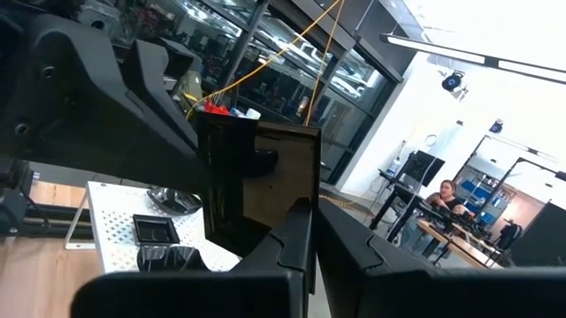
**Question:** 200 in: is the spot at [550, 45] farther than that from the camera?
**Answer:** No.

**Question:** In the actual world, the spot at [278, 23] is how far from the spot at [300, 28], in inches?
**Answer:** 12.1 in.

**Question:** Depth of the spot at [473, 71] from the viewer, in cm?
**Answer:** 450.5 cm.

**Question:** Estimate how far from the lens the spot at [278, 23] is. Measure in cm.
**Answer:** 369.5 cm.

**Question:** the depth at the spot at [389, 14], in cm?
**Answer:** 420.5 cm.

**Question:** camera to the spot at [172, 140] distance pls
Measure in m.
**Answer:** 0.120 m.

